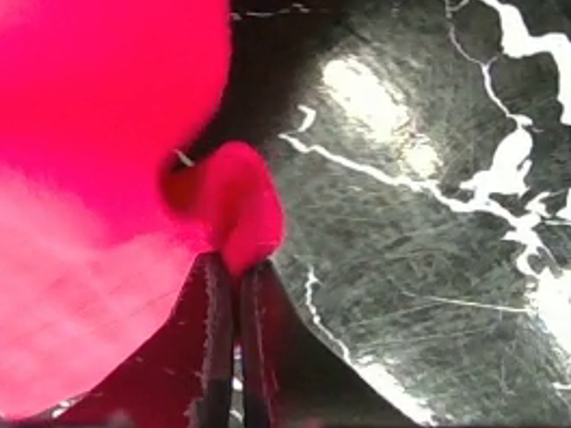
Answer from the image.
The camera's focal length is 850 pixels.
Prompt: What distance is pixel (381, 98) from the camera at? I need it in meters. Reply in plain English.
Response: Pixel (381, 98) has a depth from the camera of 0.174 meters.

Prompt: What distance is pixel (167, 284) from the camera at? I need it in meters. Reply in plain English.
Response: Pixel (167, 284) has a depth from the camera of 0.210 meters.

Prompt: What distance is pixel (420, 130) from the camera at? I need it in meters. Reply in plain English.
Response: Pixel (420, 130) has a depth from the camera of 0.177 meters.

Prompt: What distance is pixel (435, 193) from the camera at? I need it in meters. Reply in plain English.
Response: Pixel (435, 193) has a depth from the camera of 0.187 meters.

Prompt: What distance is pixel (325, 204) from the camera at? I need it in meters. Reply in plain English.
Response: Pixel (325, 204) has a depth from the camera of 0.194 meters.

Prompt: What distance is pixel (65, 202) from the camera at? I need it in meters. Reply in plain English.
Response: Pixel (65, 202) has a depth from the camera of 0.194 meters.

